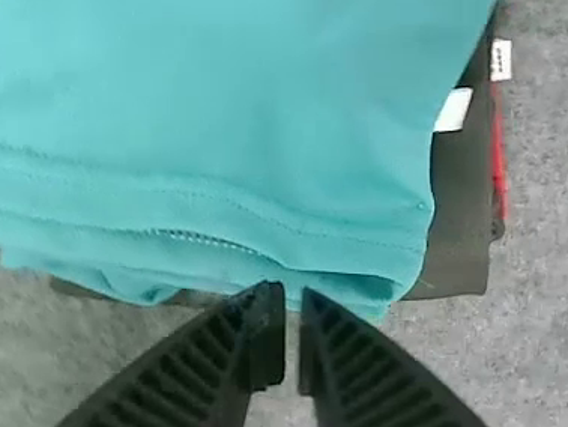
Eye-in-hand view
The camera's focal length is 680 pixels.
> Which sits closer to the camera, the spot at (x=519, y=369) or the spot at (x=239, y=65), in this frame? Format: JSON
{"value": "spot at (x=239, y=65)"}
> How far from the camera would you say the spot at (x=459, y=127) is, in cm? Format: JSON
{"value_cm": 20.8}
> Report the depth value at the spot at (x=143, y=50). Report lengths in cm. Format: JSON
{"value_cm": 20.4}
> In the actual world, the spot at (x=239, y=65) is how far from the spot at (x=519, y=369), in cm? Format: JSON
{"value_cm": 18.4}
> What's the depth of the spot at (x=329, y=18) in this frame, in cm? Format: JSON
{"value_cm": 19.7}
